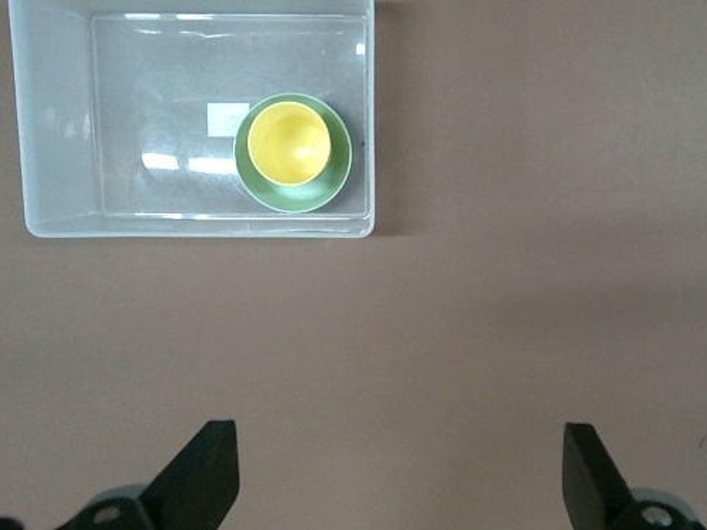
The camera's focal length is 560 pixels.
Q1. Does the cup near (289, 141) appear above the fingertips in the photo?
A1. Yes

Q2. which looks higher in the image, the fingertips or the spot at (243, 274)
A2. The spot at (243, 274)

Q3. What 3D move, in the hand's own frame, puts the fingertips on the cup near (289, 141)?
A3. Left by 13.6 centimetres; up by 13.3 centimetres; forward by 40.4 centimetres

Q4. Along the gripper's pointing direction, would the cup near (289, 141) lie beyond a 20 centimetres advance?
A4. Yes

